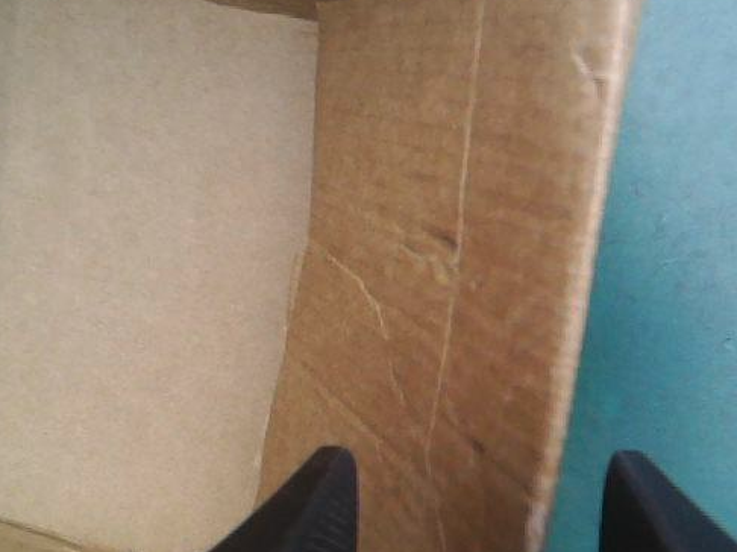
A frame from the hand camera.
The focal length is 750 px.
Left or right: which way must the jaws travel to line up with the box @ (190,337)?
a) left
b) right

a) left

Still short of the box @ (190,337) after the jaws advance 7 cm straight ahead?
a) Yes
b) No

a) Yes

